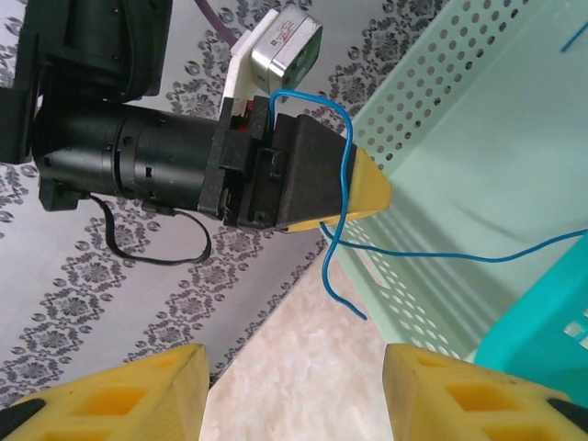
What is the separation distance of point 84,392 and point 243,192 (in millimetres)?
129

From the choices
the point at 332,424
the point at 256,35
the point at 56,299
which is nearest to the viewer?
the point at 256,35

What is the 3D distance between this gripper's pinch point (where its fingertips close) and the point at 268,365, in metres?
0.368

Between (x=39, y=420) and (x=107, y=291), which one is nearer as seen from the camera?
(x=39, y=420)

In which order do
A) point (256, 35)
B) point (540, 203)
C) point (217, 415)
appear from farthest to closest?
point (217, 415), point (540, 203), point (256, 35)

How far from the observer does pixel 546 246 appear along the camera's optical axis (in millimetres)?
256

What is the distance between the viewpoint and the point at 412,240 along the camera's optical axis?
351 mm

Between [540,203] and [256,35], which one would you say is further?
[540,203]

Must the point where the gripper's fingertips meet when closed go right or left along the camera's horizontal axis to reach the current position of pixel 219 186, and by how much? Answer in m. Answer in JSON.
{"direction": "left", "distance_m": 0.035}

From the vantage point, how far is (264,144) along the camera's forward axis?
0.610 ft

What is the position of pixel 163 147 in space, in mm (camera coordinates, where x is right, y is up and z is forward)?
(-64, 38, 177)

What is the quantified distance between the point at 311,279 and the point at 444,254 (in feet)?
0.577

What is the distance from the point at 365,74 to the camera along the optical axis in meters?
0.422

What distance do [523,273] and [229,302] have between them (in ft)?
1.244

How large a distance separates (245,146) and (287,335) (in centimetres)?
31.2

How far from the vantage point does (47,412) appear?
6.1cm

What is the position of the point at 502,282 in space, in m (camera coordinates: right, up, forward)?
(0.156, -0.044, 0.269)

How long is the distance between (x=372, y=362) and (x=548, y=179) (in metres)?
0.209

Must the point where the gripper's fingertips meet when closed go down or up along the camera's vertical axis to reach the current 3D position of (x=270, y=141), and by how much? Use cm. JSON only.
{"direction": "up", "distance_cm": 7.9}

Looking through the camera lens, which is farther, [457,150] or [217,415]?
[217,415]

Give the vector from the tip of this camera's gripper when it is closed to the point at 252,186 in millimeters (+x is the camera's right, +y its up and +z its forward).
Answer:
(-22, 55, 92)

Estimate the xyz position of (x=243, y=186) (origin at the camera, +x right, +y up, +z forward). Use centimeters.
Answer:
(-2.6, 1.9, 18.7)

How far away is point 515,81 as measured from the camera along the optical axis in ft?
1.107

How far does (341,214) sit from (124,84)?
0.128 m

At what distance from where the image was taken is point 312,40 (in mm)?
210

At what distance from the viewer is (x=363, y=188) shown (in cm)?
19.1

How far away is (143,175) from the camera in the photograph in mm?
181
